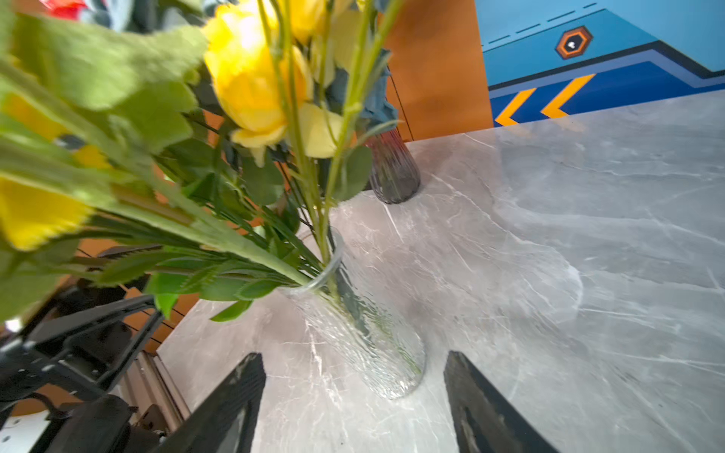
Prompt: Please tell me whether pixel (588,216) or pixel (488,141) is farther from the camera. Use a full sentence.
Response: In this photo, of pixel (588,216) and pixel (488,141), the more distant one is pixel (488,141).

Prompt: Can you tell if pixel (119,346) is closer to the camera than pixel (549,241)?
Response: Yes.

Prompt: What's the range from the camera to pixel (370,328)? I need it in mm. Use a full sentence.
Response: Looking through the camera, pixel (370,328) is about 230 millimetres away.

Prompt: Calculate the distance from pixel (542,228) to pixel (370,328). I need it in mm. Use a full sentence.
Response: Pixel (542,228) and pixel (370,328) are 280 millimetres apart.

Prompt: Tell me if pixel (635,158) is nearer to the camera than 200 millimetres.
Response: No.

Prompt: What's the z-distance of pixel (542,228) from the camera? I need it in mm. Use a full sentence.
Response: Pixel (542,228) is at a depth of 346 millimetres.

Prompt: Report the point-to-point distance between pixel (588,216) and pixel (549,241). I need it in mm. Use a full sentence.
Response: Pixel (549,241) lies at a distance from pixel (588,216) of about 56 millimetres.

